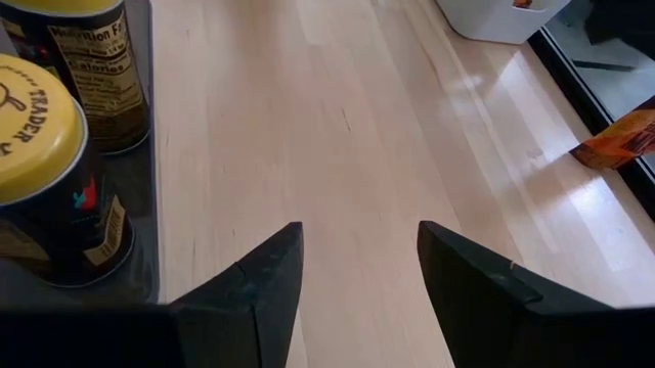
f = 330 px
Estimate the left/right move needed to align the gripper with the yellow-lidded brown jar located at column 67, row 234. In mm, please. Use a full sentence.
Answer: The lateral shift required before the jaws line up with the yellow-lidded brown jar located at column 67, row 234 is 106 mm to the left.
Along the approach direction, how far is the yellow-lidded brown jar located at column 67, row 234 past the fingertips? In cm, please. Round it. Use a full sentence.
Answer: In the gripper's forward direction, the gap from the tips to the yellow-lidded brown jar located at column 67, row 234 measures 1 cm.
